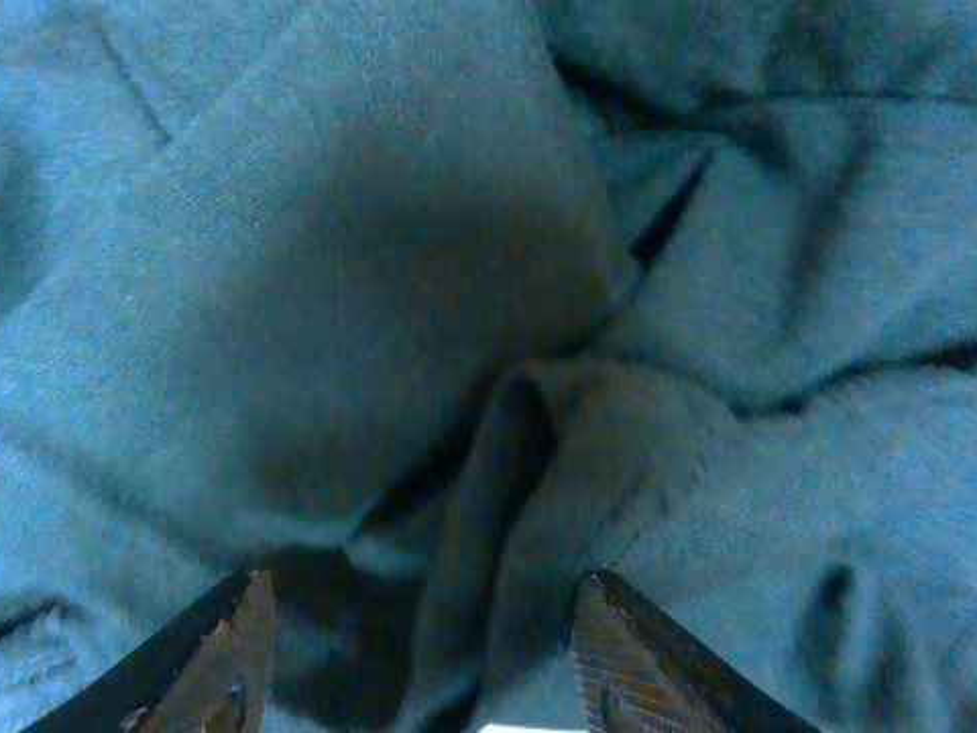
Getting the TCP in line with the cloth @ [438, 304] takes 0.003 metres right and 0.038 metres up.
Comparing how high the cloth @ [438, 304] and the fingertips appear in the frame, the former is higher.
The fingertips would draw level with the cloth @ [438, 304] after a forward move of 0.021 metres.
